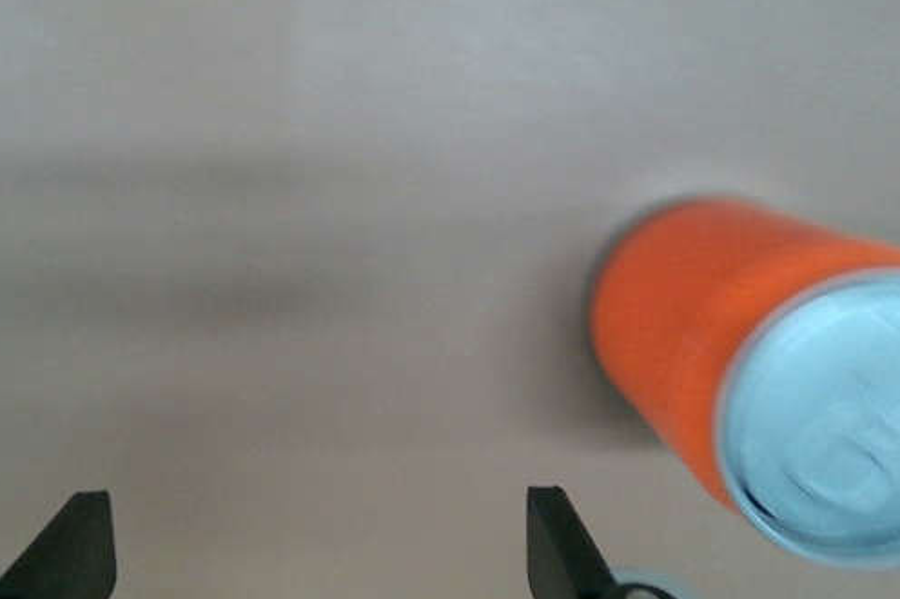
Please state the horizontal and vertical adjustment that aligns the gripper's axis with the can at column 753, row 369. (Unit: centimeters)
Move the gripper 21.6 centimeters right and 3.1 centimeters down.
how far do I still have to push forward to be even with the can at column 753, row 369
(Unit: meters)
0.200 meters or so.
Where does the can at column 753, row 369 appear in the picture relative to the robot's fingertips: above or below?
In the picture, the can at column 753, row 369 is above the robot's fingertips.
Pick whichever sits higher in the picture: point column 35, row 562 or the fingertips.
In the picture, the fingertips appear higher than point column 35, row 562.
